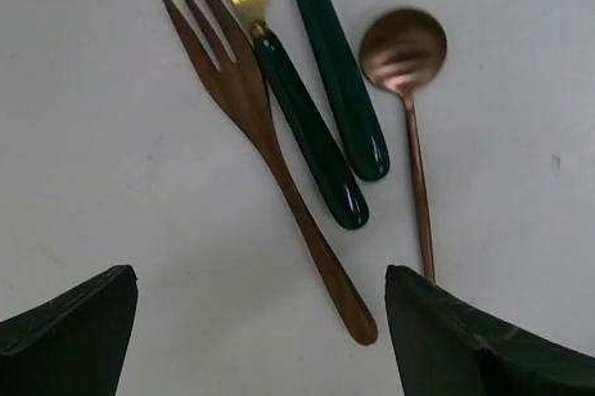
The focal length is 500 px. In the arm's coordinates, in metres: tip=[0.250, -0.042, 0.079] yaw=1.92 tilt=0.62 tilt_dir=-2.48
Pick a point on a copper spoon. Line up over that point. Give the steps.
Copper spoon: pixel (402, 53)
Spot straight below the gripper: (295, 216)
Offset right in the image: about 0.039 m
Offset up in the image: about 0.063 m
Image right, in the arm's axes = (cos(yaw), sin(yaw)) = (cos(1.92), sin(1.92)) = (-0.342, 0.940)
Image up, in the arm's axes = (-sin(yaw), cos(yaw)) = (-0.940, -0.342)
Move = offset right * image right + offset up * image up = 0.039 * (-0.342, 0.940) + 0.063 * (-0.940, -0.342) = (-0.073, 0.015) m
Goal = tip + move = (0.250, -0.042) + (-0.073, 0.015) = (0.177, -0.027) m
Length of the move = sqrt((-0.073)^2 + 0.015^2) = 0.075 m
Lined up before moving (within 0.02 m)? 0.075 >= 0.02, so no
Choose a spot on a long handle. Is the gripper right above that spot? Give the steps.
Long handle: pixel (359, 130)
Spot straight below the gripper: (295, 216)
Offset right in the image: about 0.025 m
Offset up in the image: about 0.037 m
Image right, in the arm's axes = (cos(yaw), sin(yaw)) = (cos(1.92), sin(1.92)) = (-0.342, 0.940)
Image up, in the arm's axes = (-sin(yaw), cos(yaw)) = (-0.940, -0.342)
Move = offset right * image right + offset up * image up = 0.025 * (-0.342, 0.940) + 0.037 * (-0.940, -0.342) = (-0.043, 0.011) m
Goal = tip + move = (0.250, -0.042) + (-0.043, 0.011) = (0.207, -0.031) m
Length of the move = sqrt((-0.043)^2 + 0.011^2) = 0.044 m
Lined up (within 0.02 m)? 0.044 >= 0.02, so no
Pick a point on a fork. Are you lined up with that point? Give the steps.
Fork: pixel (237, 86)
Spot straight below the gripper: (295, 216)
Offset right in the image: about -0.023 m
Offset up in the image: about 0.052 m
Image right, in the arm's axes = (cos(yaw), sin(yaw)) = (cos(1.92), sin(1.92)) = (-0.342, 0.940)
Image up, in the arm's axes = (-sin(yaw), cos(yaw)) = (-0.940, -0.342)
Move = offset right * image right + offset up * image up = -0.023 * (-0.342, 0.940) + 0.052 * (-0.940, -0.342) = (-0.041, -0.039) m
Goal = tip + move = (0.250, -0.042) + (-0.041, -0.039) = (0.209, -0.081) m
Length of the move = sqrt((-0.041)^2 + (-0.039)^2) = 0.057 m
Lined up (within 0.02 m)? 0.057 >= 0.02, so no
